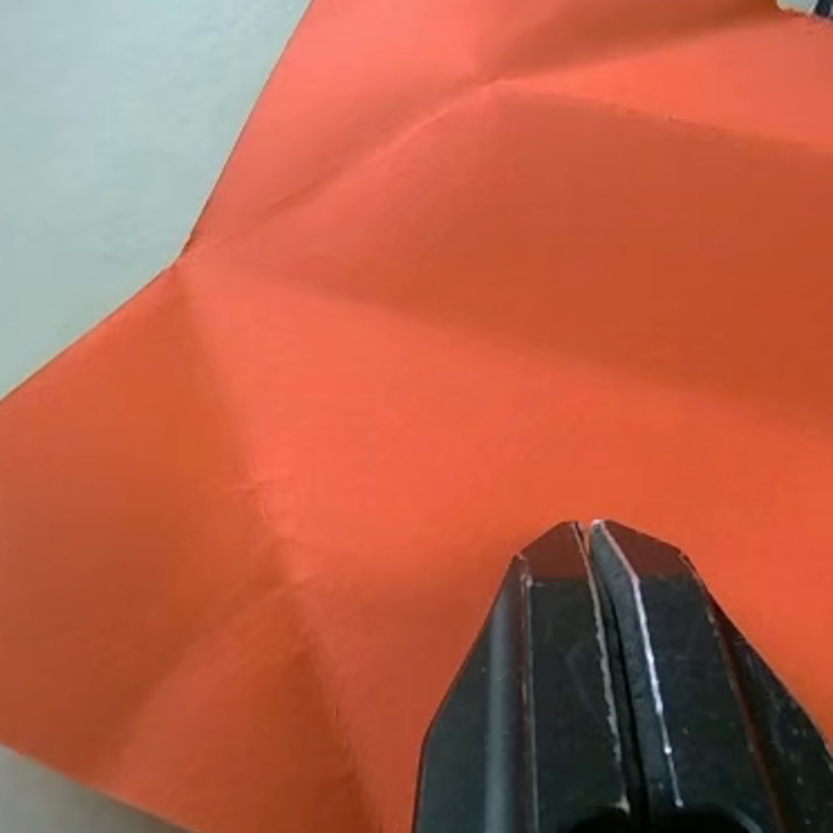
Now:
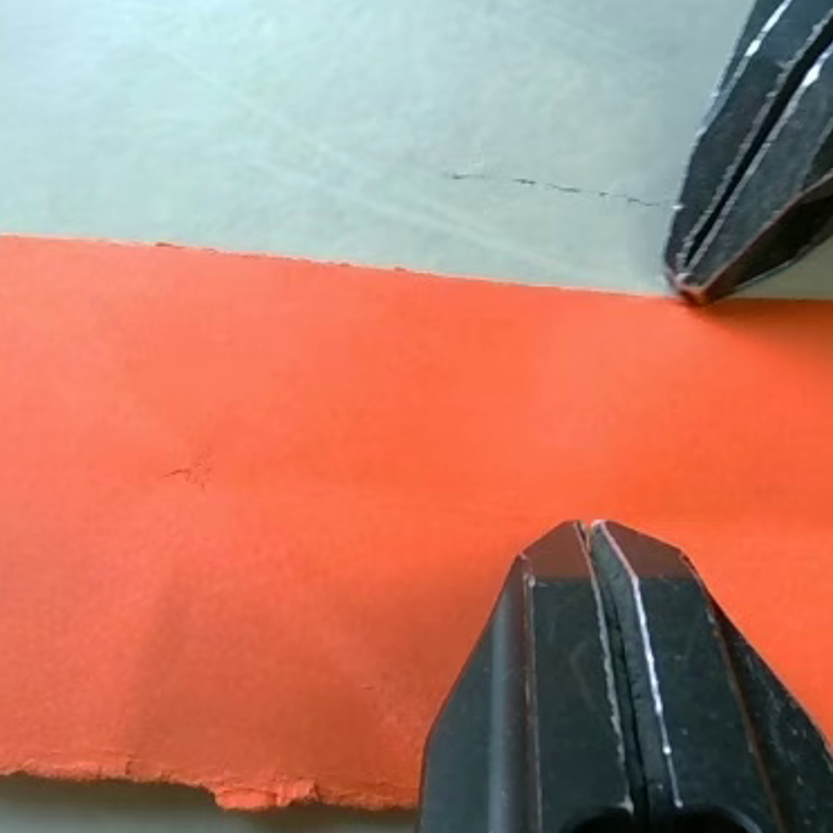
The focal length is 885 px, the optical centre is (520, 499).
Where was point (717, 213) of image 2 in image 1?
moved
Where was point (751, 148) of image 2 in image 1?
moved
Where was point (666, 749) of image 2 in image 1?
on the gripper
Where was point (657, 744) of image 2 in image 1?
on the gripper
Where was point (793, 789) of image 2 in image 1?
on the gripper
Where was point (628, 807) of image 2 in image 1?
on the gripper
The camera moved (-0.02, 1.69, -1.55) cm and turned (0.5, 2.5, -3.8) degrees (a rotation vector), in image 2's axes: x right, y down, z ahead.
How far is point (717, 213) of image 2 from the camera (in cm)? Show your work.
In image 1: it moved, so can't triangulate
Depth by eye ≈ 11.8 cm
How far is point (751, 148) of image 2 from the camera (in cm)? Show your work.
In image 1: it moved, so can't triangulate
Depth by eye ≈ 11.4 cm
